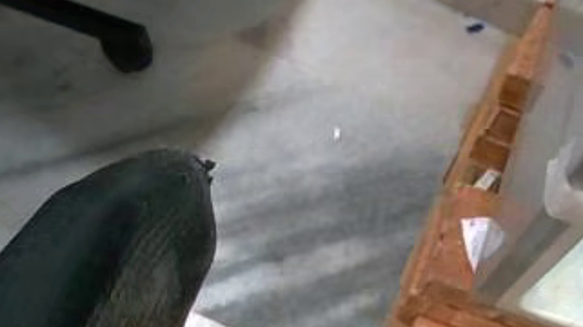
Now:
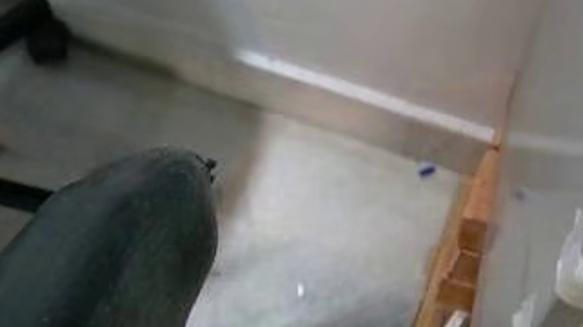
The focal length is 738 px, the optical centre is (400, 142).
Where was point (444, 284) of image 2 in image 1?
[479, 140]
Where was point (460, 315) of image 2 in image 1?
[492, 173]
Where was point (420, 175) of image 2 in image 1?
[467, 31]
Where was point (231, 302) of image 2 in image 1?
[268, 137]
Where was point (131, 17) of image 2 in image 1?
out of view
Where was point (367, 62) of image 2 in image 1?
out of view
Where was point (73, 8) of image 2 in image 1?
out of view
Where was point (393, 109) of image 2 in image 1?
out of view
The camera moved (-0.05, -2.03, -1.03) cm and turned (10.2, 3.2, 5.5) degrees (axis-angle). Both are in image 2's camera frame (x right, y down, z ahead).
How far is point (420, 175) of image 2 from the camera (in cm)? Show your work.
Match in image 1: (467, 31)
Lens distortion: small
Corrected for the turn = (467, 31) rotated by (-10.2, -3.2, -5.5) degrees = (421, 159)
Shift in y = 159 - 175 = -16 px
Pixels from centre = 159 - 142 = 17 px
Depth = (focal length * move down - pixels from centre * move ahead) / shift = (738 * (-2.03) - 17 * (-1.03)) / (-16) = (-1498.14 - (-17.51)) / (-16) = -1480.63 / (-16) = 92.5 cm
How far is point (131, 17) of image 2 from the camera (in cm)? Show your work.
Match in image 1: out of view, so can't triangulate
Depth: about 93.1 cm
